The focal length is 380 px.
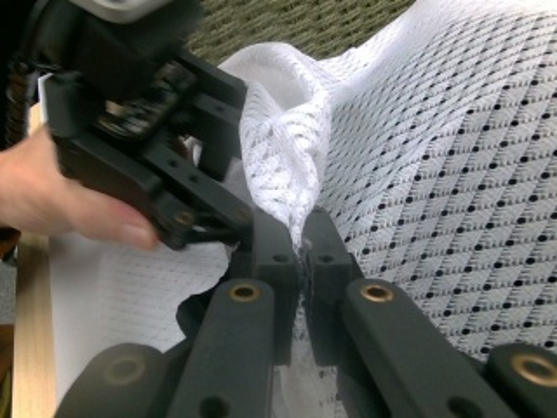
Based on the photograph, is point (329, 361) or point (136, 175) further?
point (136, 175)

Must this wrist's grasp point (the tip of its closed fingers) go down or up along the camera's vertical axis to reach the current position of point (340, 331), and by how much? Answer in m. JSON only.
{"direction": "down", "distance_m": 0.020}

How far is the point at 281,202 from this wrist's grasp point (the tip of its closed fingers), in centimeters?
1.1

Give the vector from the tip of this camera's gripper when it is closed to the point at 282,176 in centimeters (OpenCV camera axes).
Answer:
(0.0, -1.7, 1.4)

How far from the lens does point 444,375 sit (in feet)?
0.177

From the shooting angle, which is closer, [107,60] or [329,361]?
[329,361]

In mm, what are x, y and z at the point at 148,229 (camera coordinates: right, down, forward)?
(-53, 8, 151)

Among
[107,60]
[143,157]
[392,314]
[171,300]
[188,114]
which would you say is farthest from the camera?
[171,300]

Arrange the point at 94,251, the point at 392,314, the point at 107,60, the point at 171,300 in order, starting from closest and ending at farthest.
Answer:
the point at 392,314, the point at 107,60, the point at 171,300, the point at 94,251

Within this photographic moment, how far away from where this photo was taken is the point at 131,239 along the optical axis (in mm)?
153

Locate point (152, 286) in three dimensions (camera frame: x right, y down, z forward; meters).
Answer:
(-0.076, 0.046, 0.222)

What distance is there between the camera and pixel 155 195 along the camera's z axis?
14.0 centimetres

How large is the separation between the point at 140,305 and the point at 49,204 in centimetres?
8.1

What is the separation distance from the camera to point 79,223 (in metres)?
0.156

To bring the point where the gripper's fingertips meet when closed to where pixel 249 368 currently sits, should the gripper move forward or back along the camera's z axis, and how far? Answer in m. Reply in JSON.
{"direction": "back", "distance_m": 0.059}

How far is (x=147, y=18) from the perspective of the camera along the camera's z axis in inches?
4.52

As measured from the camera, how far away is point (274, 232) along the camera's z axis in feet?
0.323

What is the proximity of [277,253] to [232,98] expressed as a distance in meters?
0.108

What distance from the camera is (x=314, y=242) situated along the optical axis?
3.60 inches

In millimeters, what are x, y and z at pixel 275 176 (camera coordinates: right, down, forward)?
(-1, -11, 129)

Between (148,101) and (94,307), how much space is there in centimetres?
14.2

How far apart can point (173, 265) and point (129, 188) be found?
3.81 inches

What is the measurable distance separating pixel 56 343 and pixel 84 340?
0.81 inches

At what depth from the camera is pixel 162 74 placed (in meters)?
0.153

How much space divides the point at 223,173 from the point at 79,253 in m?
0.140

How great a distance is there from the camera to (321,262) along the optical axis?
0.083 m

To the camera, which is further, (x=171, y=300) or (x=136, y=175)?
(x=171, y=300)
